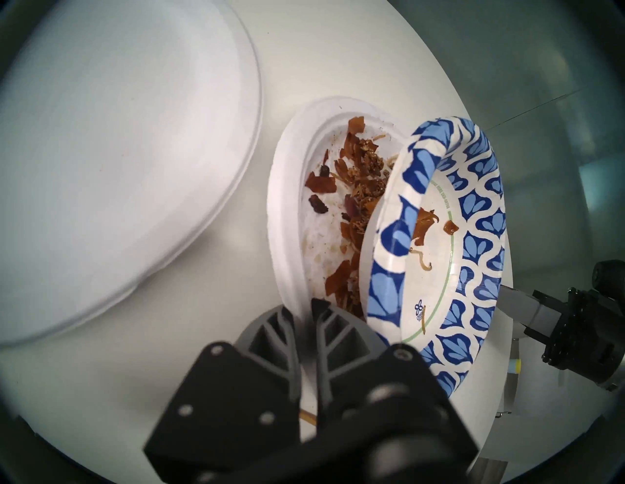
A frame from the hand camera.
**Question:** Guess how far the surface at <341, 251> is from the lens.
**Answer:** 0.157 metres

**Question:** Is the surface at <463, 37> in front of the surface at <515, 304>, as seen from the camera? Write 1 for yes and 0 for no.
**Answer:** 0

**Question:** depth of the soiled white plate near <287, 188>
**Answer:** 0.119 metres

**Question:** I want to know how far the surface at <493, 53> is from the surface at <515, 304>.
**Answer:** 0.663 metres

